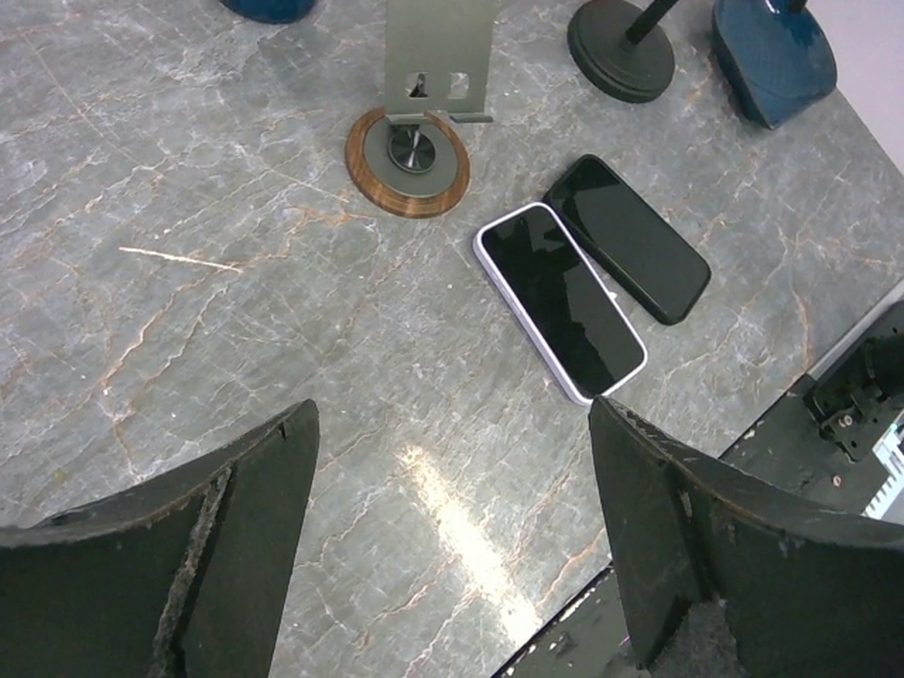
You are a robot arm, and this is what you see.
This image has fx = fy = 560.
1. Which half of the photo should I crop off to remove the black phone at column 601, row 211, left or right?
Right
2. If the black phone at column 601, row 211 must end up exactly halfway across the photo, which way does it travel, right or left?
Left
